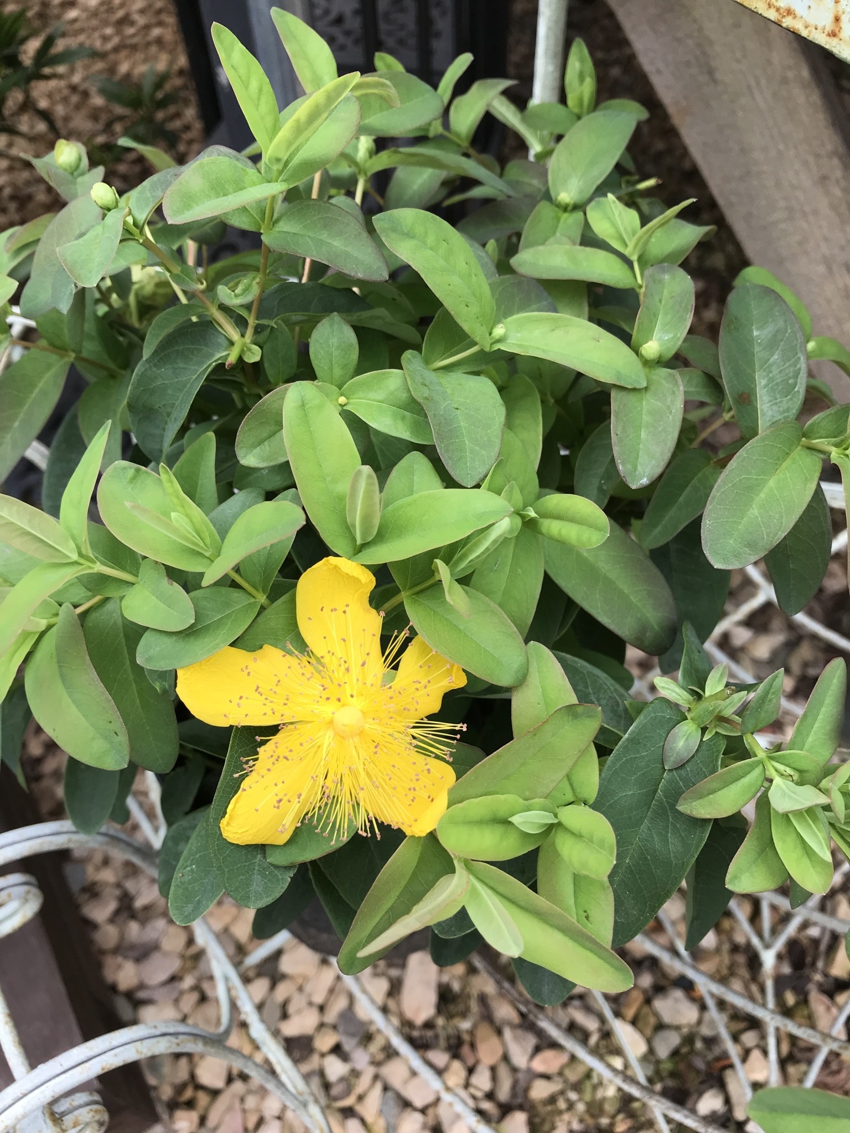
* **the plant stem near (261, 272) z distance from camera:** 285 mm.
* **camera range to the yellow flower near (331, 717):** 284 mm.
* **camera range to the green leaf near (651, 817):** 273 mm.
